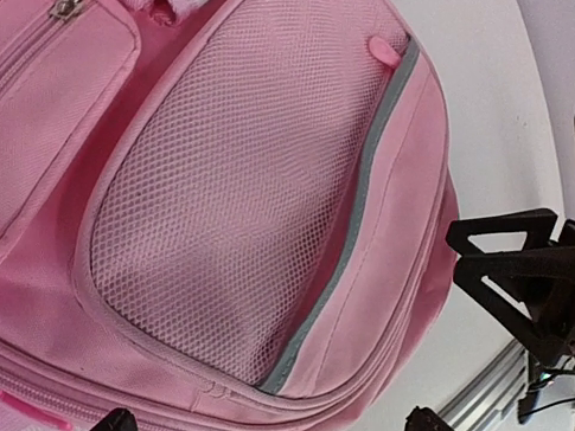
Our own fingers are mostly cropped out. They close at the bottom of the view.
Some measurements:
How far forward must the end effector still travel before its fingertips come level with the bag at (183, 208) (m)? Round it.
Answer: Approx. 0.06 m.
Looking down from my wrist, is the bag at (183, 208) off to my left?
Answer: Yes.
